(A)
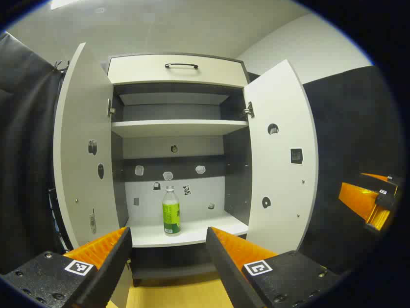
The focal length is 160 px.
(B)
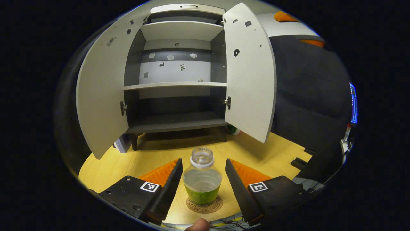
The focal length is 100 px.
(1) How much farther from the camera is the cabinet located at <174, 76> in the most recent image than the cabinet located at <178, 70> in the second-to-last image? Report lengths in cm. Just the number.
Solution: 13.3
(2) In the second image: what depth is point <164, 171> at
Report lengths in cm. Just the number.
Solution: 10.0
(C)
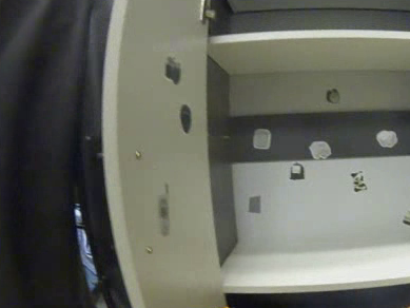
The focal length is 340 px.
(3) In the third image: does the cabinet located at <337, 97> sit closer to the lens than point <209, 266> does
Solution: no
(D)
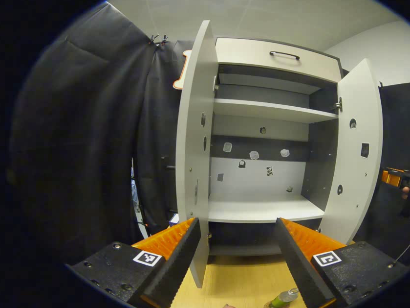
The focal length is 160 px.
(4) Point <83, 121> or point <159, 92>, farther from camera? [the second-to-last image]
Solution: point <83, 121>
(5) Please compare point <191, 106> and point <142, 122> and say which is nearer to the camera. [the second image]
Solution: point <142, 122>
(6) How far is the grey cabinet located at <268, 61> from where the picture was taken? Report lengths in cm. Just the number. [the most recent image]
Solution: 41.7
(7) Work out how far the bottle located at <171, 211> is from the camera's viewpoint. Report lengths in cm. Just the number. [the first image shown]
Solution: 47.8
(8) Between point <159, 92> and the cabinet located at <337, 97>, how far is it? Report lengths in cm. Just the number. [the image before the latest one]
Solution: 49.7
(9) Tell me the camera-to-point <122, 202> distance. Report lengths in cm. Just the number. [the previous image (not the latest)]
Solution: 26.9
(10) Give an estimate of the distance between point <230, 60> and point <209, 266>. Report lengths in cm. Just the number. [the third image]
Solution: 42.8
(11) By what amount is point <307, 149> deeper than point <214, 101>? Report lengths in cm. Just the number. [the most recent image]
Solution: 17.7
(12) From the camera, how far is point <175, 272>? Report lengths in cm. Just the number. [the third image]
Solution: 34.4
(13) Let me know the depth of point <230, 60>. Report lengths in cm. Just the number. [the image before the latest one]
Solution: 64.0
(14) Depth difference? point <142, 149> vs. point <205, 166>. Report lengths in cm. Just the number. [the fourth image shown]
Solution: 41.6
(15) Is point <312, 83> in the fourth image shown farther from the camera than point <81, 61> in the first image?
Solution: yes
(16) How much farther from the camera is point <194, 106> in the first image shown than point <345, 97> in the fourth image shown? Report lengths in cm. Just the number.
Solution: 41.0
